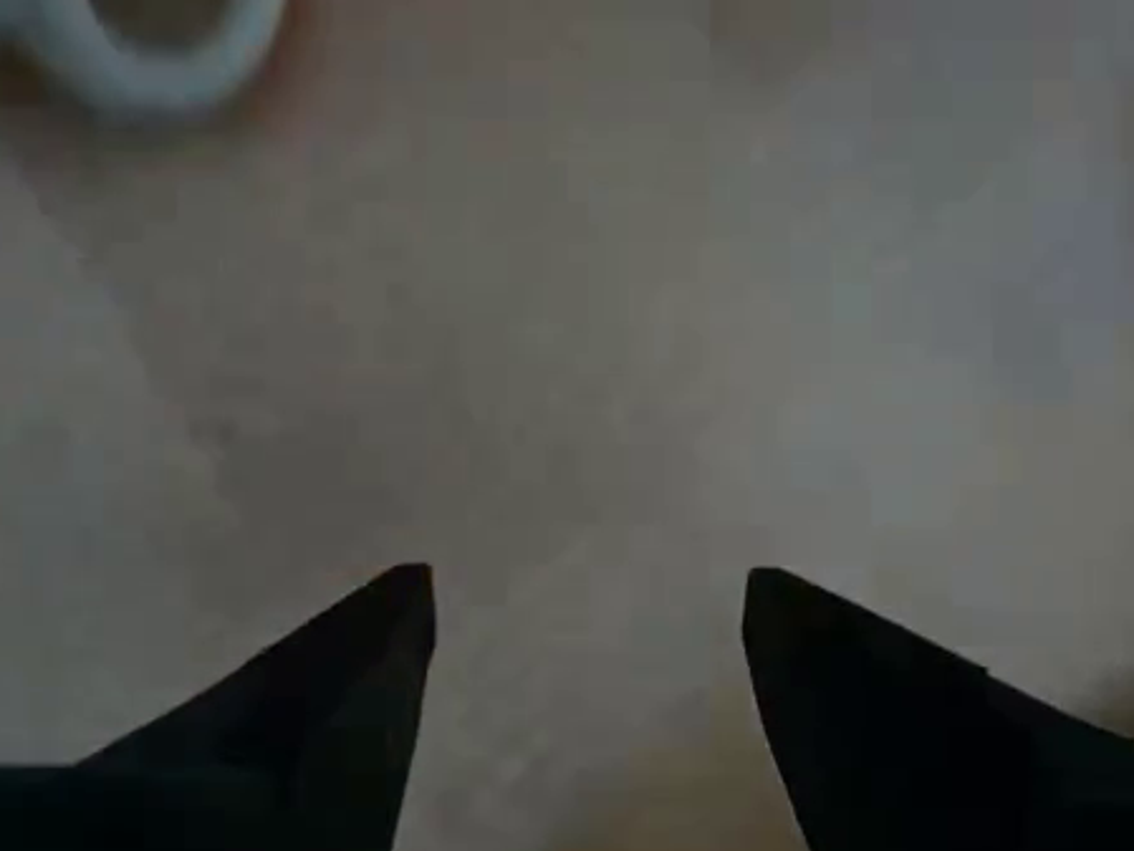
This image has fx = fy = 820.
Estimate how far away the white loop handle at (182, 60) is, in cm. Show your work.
Actual span ≈ 3.6 cm
Edges: (39, 60), (261, 60)
Span in pixels = 261 − 39 = 222 px
Depth = focal length × actual span ÷ span in pixels = 820 × 3.6 ÷ 222 = 13.3 cm
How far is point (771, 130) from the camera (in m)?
0.164
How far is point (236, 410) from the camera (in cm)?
14.7
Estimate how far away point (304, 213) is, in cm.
14.7
